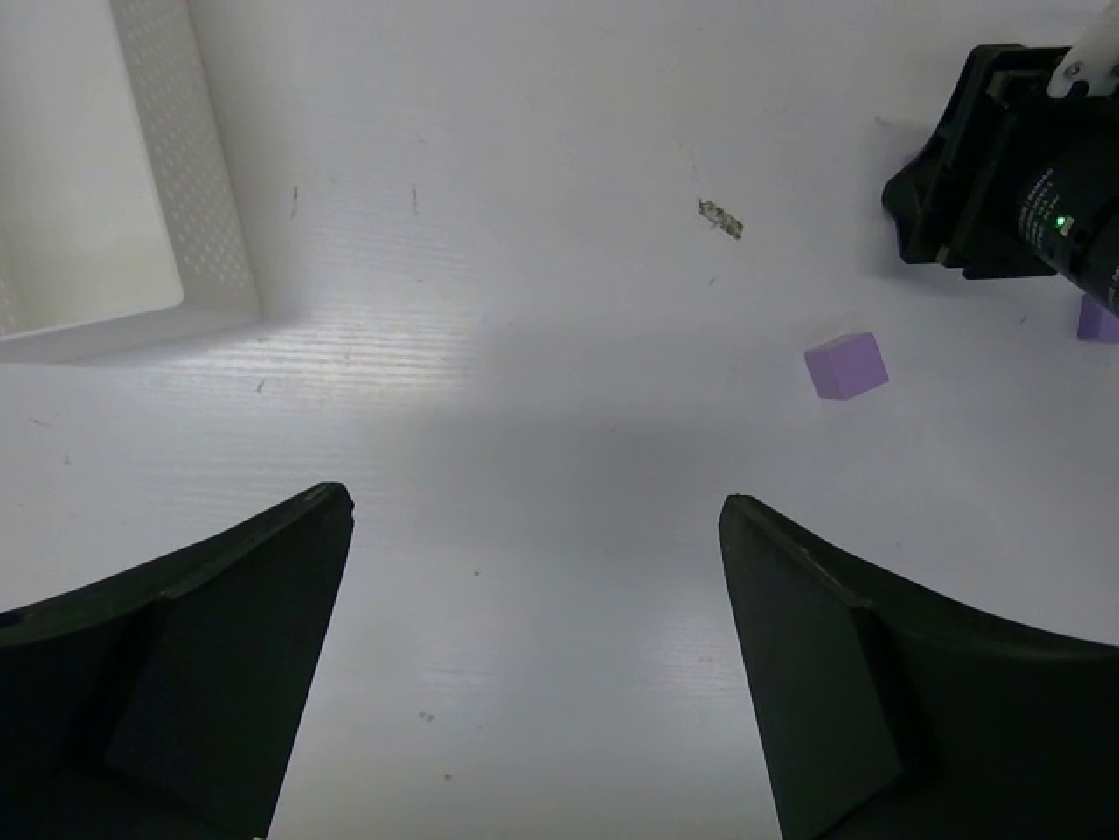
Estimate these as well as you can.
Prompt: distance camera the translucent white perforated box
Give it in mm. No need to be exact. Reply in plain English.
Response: I'd estimate 362 mm.

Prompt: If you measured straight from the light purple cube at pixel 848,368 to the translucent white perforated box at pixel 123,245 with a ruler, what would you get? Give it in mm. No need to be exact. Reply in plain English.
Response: Looks like 399 mm.

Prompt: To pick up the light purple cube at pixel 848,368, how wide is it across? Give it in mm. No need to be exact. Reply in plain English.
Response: Just about 38 mm.

